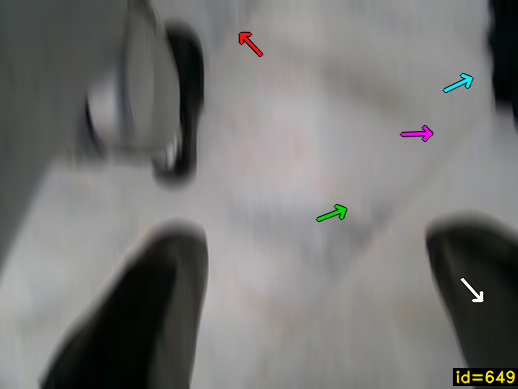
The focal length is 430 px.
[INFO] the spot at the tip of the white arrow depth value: 8.0 centimetres.
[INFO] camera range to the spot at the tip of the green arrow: 60.7 centimetres.
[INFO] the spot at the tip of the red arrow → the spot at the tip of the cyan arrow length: 30.2 centimetres.
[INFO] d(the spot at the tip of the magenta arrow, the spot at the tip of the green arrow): 15.3 centimetres.
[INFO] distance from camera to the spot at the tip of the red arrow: 52.2 centimetres.
